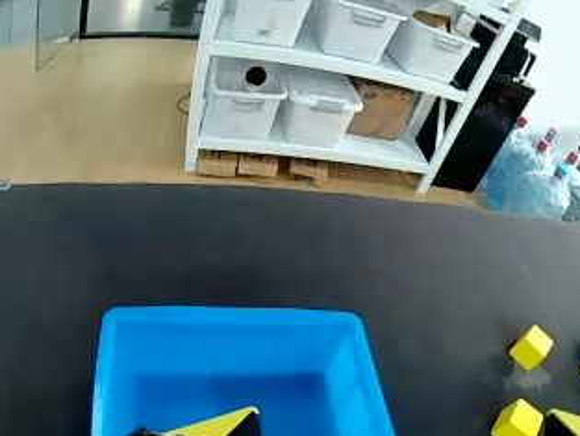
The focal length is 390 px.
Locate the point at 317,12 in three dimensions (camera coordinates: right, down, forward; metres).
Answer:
(0.057, -0.817, 1.403)

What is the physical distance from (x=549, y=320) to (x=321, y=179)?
1.390 m

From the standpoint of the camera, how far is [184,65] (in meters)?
2.452

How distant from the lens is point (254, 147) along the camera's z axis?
1.594 metres

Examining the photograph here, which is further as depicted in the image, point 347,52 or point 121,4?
point 121,4

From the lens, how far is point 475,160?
71.58 inches

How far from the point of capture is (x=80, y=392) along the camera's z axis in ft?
0.795

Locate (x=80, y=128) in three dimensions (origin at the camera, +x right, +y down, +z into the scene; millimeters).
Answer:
(-1086, -468, 1745)

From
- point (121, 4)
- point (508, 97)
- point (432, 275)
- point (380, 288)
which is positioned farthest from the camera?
point (121, 4)

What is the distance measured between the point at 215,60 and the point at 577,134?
93.03 inches

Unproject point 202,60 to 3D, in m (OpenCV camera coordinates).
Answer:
(-0.348, -0.574, 1.338)

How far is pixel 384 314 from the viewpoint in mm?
347

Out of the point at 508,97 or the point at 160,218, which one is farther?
the point at 508,97

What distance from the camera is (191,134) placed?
1534mm

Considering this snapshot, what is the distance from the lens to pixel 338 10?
1.259 metres

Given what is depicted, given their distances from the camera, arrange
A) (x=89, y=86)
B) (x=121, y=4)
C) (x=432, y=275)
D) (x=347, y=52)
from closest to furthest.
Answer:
1. (x=432, y=275)
2. (x=347, y=52)
3. (x=89, y=86)
4. (x=121, y=4)

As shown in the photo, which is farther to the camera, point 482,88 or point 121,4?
point 121,4

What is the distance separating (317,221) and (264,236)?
66mm

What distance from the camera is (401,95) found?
165.6cm

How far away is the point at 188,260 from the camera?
35.3cm

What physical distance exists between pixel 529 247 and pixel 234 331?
0.448 meters

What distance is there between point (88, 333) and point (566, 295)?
0.555 metres

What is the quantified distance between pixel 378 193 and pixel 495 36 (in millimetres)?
904
